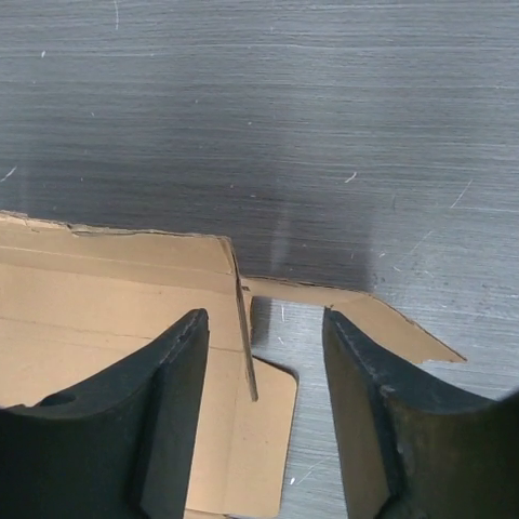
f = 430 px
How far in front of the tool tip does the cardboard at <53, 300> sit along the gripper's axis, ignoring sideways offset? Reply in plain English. Something like 16.3 cm.
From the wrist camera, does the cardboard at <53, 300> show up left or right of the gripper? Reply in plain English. Going by the photo, left.
